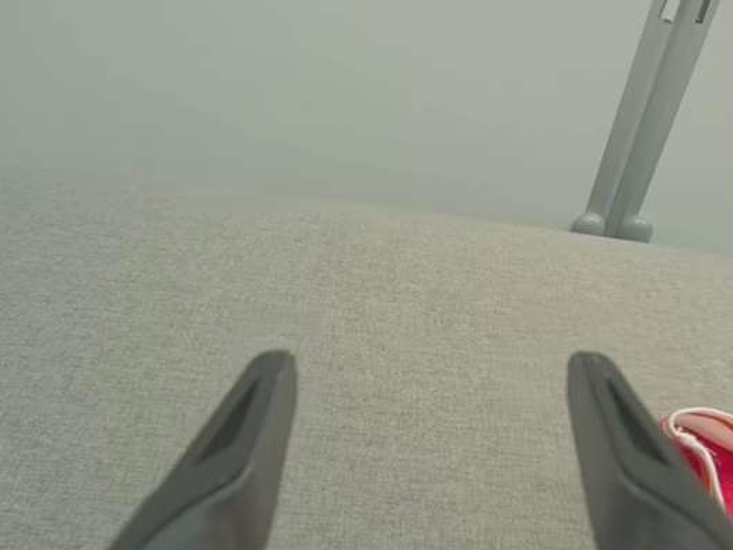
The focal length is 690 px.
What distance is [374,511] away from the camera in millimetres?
243

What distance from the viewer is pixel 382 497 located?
0.815 ft

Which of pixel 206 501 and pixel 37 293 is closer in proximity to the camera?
pixel 206 501

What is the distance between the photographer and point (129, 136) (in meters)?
0.722

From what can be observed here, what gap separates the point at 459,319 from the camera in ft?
1.138

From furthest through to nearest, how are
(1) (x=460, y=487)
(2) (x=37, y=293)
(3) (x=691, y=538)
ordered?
(2) (x=37, y=293), (1) (x=460, y=487), (3) (x=691, y=538)

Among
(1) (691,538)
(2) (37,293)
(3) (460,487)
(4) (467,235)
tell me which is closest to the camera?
(1) (691,538)

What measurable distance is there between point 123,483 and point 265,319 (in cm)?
10.9

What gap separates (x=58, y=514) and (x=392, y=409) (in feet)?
0.430

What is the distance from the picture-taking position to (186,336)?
31.3 cm

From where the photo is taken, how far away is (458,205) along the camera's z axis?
30.88 inches

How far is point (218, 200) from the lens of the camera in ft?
1.429

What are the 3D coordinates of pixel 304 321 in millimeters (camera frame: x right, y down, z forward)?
(-29, 23, 330)

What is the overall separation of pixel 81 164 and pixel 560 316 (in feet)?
1.859

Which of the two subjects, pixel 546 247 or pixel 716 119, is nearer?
pixel 546 247

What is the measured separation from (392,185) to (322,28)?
0.592 feet

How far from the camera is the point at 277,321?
0.328m

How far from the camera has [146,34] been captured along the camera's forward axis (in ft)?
2.188

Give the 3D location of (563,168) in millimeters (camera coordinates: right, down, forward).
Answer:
(223, -119, 768)

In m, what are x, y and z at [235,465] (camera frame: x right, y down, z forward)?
(-0.016, 0.024, 0.085)

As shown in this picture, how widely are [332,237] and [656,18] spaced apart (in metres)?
0.455

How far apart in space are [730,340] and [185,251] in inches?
11.89

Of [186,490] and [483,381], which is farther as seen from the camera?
[483,381]
